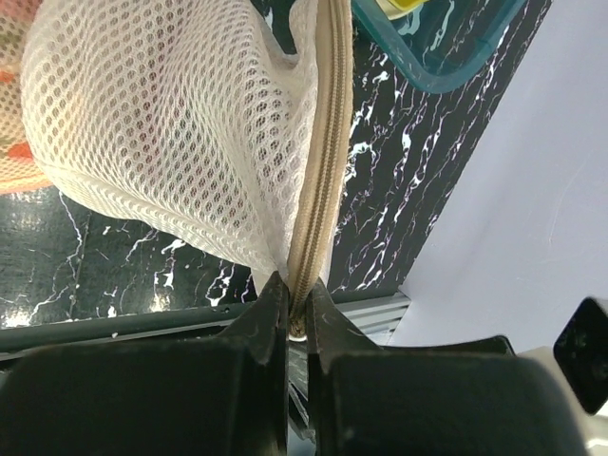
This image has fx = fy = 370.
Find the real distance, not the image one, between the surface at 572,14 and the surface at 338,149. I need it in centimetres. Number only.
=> 62.4
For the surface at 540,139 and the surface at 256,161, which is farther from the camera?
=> surface at 540,139
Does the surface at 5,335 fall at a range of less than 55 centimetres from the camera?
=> Yes
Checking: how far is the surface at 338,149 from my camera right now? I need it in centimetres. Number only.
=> 10.7
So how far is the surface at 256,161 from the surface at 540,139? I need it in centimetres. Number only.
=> 57.1
